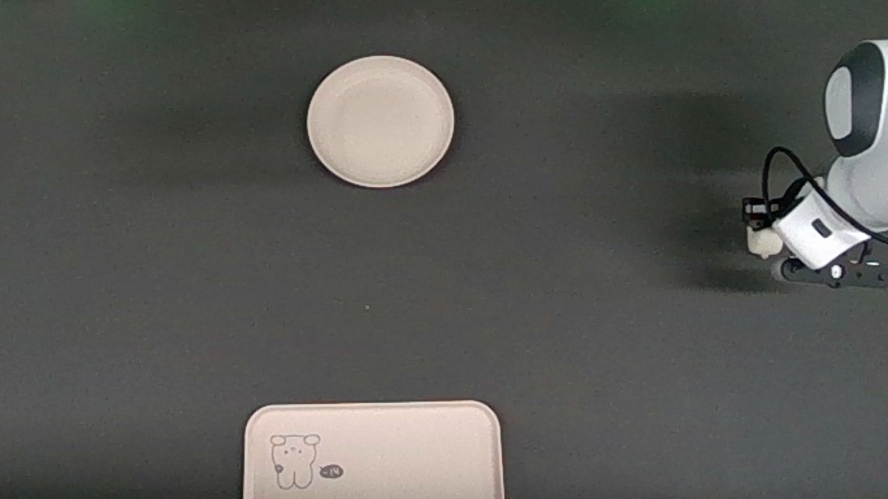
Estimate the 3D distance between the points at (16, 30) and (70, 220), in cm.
32.3
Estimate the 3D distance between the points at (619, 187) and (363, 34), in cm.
41.3
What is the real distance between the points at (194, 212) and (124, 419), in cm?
27.9
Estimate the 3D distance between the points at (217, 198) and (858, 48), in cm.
75.2
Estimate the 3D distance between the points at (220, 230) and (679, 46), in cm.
68.4
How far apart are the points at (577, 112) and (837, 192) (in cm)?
38.9
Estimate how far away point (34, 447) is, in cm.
102.7
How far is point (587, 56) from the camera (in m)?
1.189
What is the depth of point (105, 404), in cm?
104.7
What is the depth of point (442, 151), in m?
1.130
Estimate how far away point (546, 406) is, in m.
1.021
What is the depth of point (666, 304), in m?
1.058
